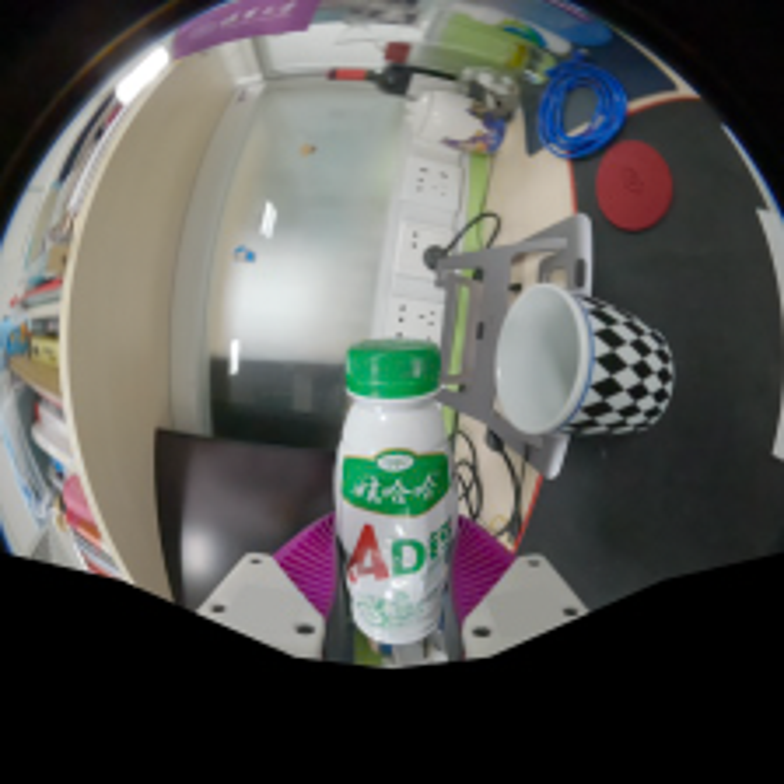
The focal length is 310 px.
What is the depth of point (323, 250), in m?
0.42
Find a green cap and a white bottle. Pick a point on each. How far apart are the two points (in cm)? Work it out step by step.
Green cap: at (372, 369), depth ≈ 9.5 cm
White bottle: at (397, 502), depth ≈ 9.7 cm
Difference across the image ≈ 4.4 cm
Depth difference = 9.7 - 9.5 = 0.2 cm
Total distance = √(difference across the image² + depth difference²) = √(4.4² + 0.2²) = 4.4 cm
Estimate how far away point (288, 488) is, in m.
0.40
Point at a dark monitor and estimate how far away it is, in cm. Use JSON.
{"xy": [218, 502], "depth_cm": 36.8}
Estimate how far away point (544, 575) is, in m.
0.08
